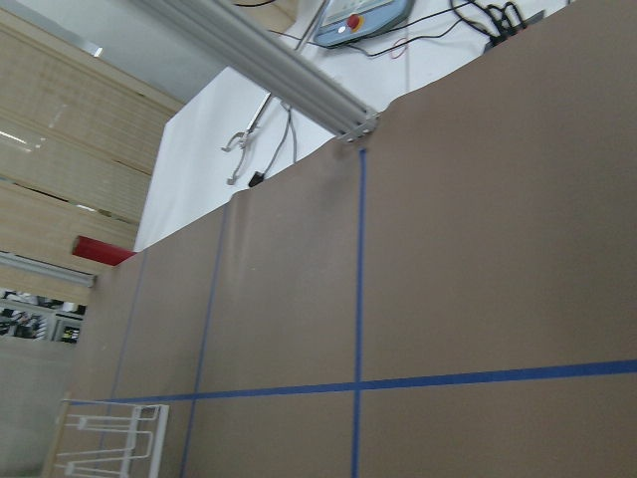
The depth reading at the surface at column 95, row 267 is 6 ft.
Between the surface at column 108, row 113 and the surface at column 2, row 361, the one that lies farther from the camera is the surface at column 108, row 113.
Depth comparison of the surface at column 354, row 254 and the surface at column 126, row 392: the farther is the surface at column 126, row 392.
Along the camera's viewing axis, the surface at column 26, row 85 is 7 ft out.
